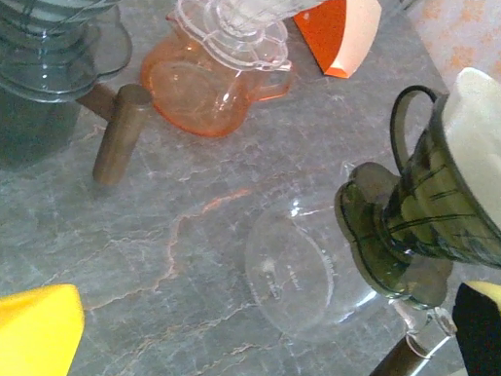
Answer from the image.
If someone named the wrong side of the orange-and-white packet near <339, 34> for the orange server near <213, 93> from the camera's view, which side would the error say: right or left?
right
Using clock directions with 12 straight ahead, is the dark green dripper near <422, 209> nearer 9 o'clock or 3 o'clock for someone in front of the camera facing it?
9 o'clock
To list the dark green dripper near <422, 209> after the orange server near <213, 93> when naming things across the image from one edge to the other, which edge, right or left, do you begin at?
left
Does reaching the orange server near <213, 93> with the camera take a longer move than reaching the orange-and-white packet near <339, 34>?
no
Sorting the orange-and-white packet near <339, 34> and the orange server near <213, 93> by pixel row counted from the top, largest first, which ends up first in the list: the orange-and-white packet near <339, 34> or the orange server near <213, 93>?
the orange server
